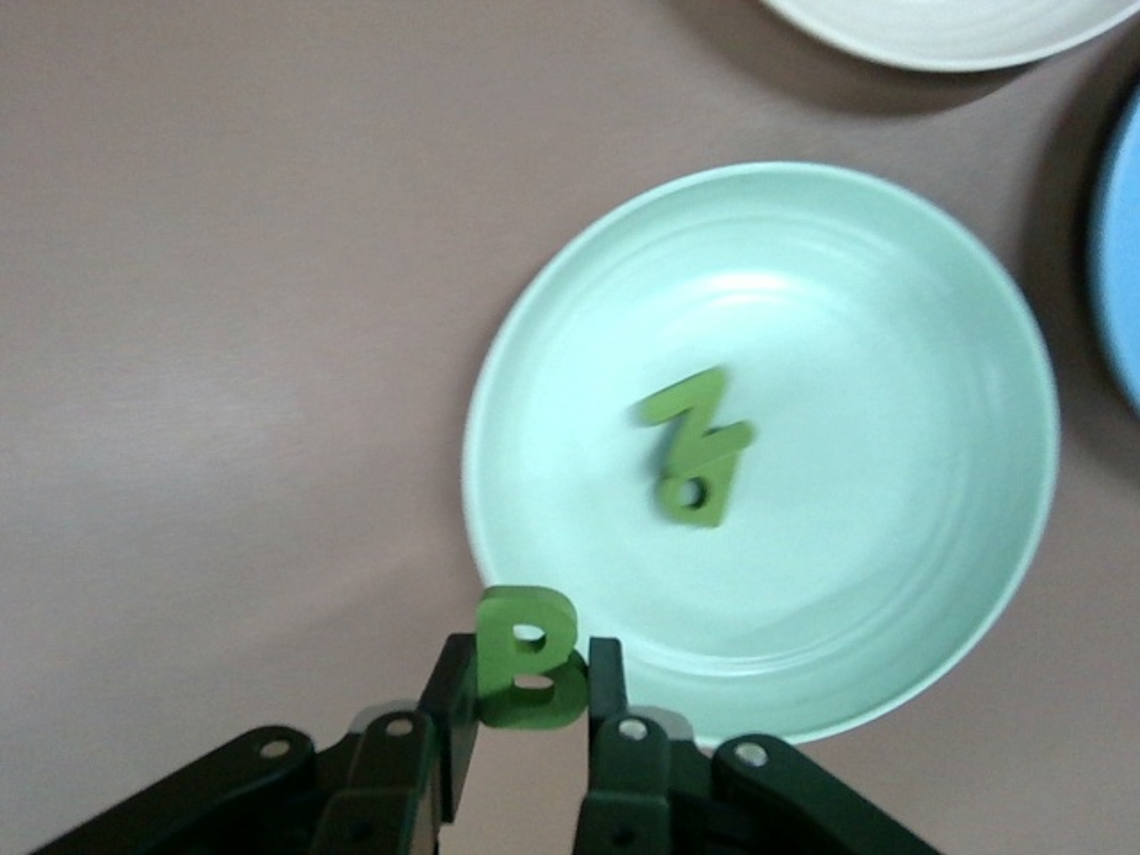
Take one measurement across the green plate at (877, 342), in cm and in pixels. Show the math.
True span ≈ 19.5 cm
Opposite edges: (550, 263), (990, 622)
Apparent span = √((990 - 550)² + (622 - 263)²) = 568 px
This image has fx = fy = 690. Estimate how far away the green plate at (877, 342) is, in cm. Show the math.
Distance from the camera = focal length × true span / apparent span = 690 × 19.5 / 568 = 23.7 cm
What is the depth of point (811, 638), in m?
0.258
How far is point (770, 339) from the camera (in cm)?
24.2
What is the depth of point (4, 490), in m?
0.241
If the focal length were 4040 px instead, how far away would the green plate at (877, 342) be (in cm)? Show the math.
Distance from the camera = focal length × true span / apparent span = 4040 × 19.5 / 568 = 138.7 cm
